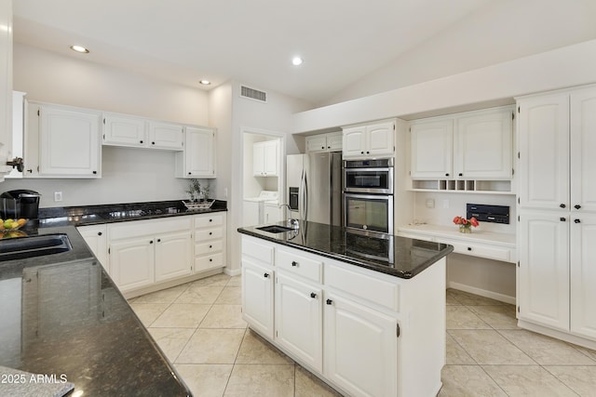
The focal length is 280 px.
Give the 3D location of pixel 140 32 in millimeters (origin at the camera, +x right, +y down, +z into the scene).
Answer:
(-1640, -1732, 2879)

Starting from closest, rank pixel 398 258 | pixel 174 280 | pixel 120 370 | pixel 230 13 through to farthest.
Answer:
1. pixel 120 370
2. pixel 398 258
3. pixel 230 13
4. pixel 174 280

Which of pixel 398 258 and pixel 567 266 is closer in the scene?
pixel 398 258

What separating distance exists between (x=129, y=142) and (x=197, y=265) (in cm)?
181

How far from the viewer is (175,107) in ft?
13.7

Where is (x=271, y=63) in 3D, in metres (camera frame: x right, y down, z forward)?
(-0.36, -1.82, 3.74)

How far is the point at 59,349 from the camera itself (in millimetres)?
687

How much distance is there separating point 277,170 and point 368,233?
2.75 metres

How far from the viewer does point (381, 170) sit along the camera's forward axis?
357 cm

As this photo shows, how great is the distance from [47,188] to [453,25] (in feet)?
17.0

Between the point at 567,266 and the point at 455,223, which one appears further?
the point at 455,223

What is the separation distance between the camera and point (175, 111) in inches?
165

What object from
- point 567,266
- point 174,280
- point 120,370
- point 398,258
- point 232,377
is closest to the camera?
point 120,370

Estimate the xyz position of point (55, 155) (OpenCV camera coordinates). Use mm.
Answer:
(-2594, -458, 2963)

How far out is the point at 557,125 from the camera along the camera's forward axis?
239cm

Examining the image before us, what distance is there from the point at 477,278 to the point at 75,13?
202 inches

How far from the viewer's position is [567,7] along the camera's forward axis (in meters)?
2.69

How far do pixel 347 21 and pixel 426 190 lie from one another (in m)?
2.20

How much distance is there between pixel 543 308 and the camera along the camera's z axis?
8.21 feet

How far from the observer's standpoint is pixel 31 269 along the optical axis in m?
1.29

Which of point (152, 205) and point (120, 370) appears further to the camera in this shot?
point (152, 205)

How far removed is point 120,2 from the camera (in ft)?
8.20

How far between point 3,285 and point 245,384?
58.7 inches
